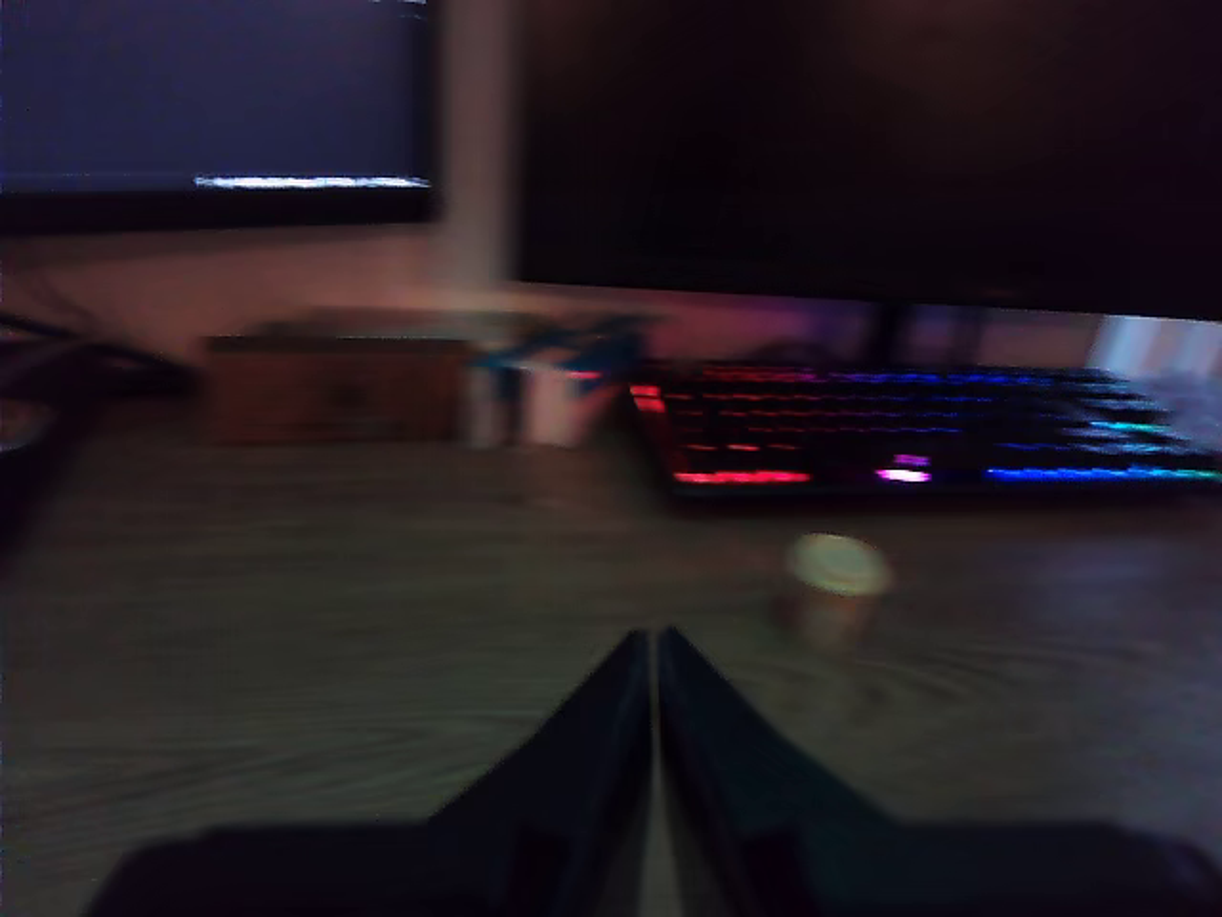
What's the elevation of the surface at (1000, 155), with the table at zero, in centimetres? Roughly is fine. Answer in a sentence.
Its height is 19 cm.

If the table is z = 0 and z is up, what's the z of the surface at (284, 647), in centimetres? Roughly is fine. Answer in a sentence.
Its height is 0 cm.

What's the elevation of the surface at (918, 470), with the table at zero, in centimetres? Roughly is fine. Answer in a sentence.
It's 3 cm up.

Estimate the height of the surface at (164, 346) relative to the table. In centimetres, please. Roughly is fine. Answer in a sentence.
Its height is 2 cm.

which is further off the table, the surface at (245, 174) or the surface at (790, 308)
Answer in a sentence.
The surface at (245, 174) is higher.

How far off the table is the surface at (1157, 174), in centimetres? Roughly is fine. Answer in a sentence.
Its height is 18 cm.

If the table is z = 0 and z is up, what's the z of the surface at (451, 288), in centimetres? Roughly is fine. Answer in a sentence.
It's 6 cm up.

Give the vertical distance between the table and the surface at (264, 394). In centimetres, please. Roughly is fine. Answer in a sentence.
Its height is 3 cm.

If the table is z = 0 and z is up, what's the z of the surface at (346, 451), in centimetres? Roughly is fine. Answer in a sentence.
It's 0 cm up.

